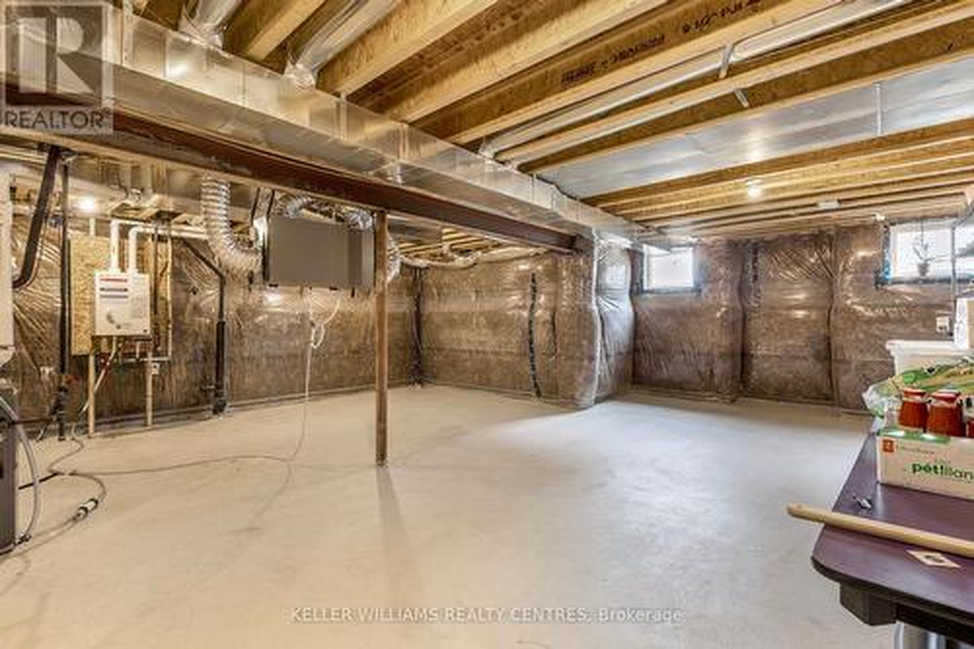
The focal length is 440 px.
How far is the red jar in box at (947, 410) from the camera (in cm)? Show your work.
Opposite edges: (945, 389), (945, 435)
True span ≈ 11.4 cm
Span in pixels = 435 - 389 = 46 px
Distance = focal length * true span / span in pixels = 440 * 11.4 / 46 = 109.0 cm
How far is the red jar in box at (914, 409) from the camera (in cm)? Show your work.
Opposite edges: (912, 388), (913, 429)
True span ≈ 10.8 cm
Span in pixels = sqrt((913 - 912)^2 + (429 - 388)^2) = 41 px
Distance = focal length * true span / span in pixels = 440 * 10.8 / 41 = 115.9 cm
